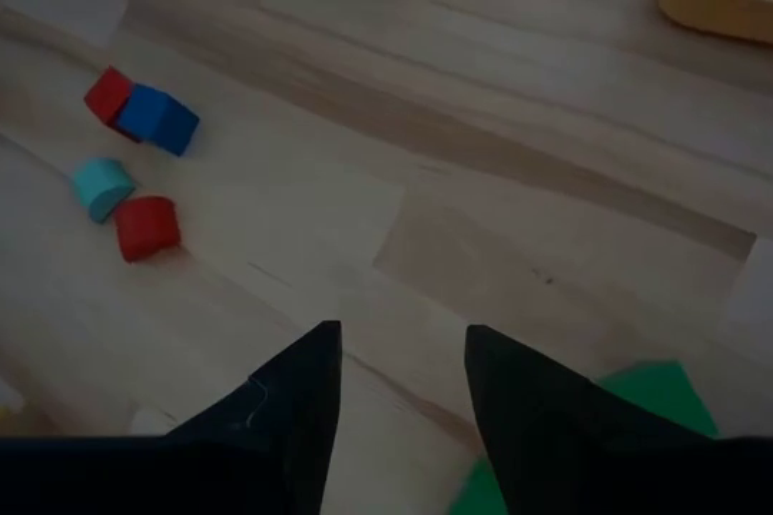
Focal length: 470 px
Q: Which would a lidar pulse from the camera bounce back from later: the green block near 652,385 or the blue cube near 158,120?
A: The blue cube
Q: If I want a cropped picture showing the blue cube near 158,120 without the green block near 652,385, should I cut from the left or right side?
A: Right
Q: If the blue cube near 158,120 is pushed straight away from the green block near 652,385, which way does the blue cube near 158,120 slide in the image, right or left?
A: Left
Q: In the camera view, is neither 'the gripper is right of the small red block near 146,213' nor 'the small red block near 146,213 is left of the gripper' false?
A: Yes
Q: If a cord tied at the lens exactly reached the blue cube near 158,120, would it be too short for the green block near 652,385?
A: No
